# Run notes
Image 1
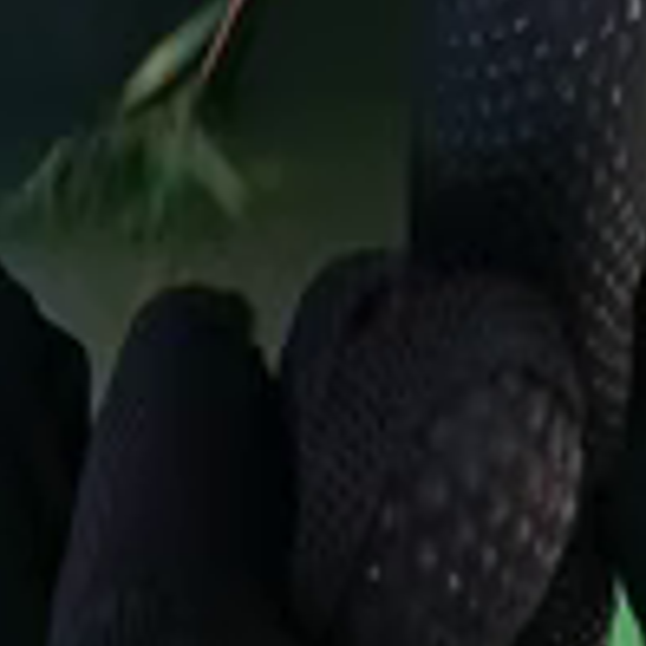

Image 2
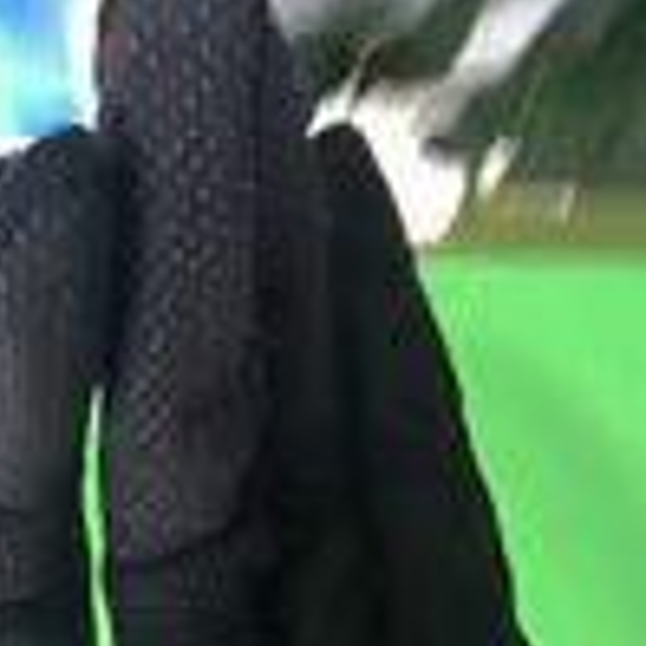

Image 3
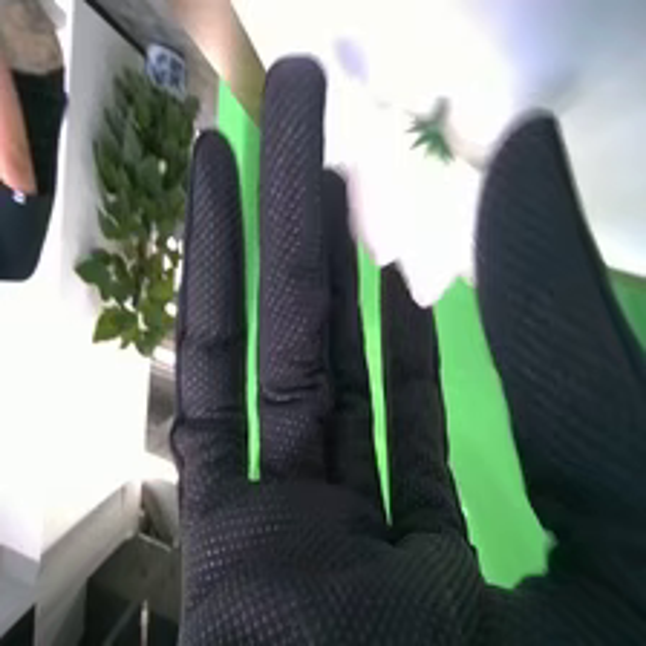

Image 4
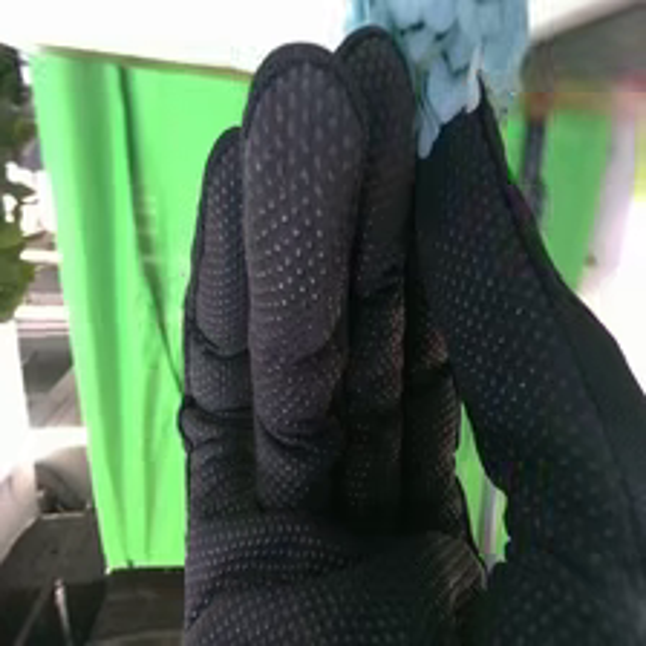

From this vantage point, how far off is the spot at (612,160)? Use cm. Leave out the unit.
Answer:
114.6
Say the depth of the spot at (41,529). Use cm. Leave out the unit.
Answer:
286.4
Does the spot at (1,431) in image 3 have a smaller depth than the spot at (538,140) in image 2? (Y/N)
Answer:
N
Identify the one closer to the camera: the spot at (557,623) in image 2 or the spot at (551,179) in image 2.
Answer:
spot at (551,179) in image 2
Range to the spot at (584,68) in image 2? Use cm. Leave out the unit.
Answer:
16.6
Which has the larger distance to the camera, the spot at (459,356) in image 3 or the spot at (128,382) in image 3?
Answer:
spot at (128,382) in image 3
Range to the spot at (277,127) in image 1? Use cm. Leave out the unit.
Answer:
11.0
